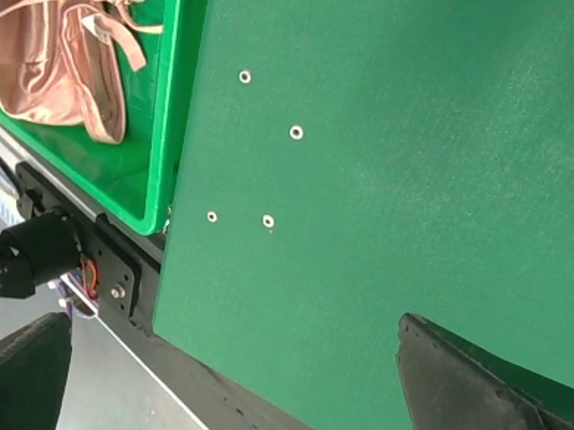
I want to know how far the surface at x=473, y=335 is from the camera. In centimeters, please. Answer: I'd say 26.9 cm.
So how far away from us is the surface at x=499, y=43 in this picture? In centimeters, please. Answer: The camera is 21.7 cm from the surface at x=499, y=43.
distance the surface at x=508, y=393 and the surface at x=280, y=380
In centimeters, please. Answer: Somewhere around 26.7 cm.
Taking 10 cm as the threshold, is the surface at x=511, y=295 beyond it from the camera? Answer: Yes
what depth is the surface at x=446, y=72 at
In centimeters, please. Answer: Its depth is about 22.9 cm.
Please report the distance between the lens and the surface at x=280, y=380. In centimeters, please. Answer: Maybe 34.5 cm.
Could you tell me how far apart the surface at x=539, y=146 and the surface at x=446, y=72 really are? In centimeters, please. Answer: 4.4 cm
